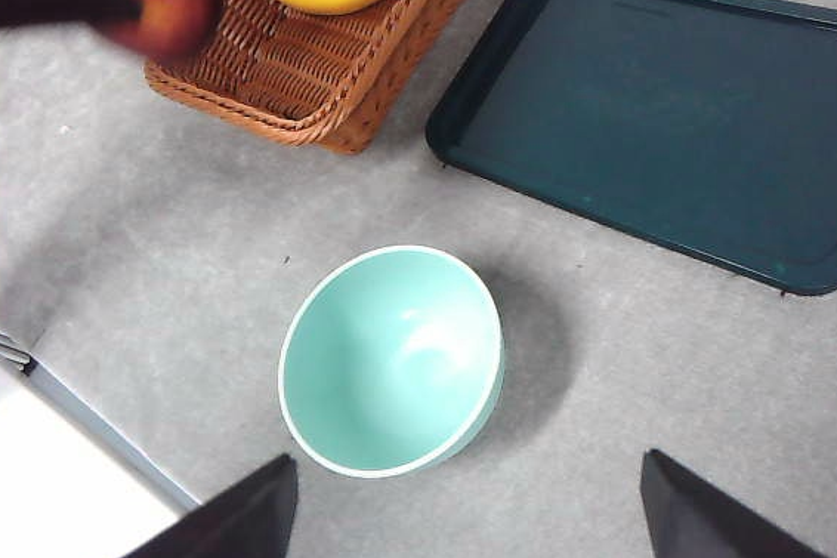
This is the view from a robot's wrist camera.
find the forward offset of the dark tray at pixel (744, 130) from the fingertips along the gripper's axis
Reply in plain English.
The approach-axis offset between the TCP and the dark tray at pixel (744, 130) is 27.1 cm.
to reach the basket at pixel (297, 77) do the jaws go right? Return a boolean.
false
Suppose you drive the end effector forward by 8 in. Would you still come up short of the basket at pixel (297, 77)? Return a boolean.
true
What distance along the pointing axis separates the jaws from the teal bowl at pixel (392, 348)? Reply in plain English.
Along the tool axis, the teal bowl at pixel (392, 348) sits beyond the tool tip by 24.3 cm.
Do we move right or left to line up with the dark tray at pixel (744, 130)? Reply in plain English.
To grasp the dark tray at pixel (744, 130), the jaws have to slide right.
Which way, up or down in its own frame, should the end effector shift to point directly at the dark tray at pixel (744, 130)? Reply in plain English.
In gripper coordinates, pointing straight at the dark tray at pixel (744, 130) requires the gripper to move up.
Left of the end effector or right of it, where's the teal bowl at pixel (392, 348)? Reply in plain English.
To center on the teal bowl at pixel (392, 348), the arm must translate left.
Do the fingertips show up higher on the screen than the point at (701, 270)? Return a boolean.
False.
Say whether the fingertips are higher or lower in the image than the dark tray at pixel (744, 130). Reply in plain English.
The fingertips are lower in the image.
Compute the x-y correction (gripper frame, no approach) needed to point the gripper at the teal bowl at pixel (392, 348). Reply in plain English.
Aligning the claw with the teal bowl at pixel (392, 348) in the gripper's own frame takes 4.4 cm left and 8.4 cm down.
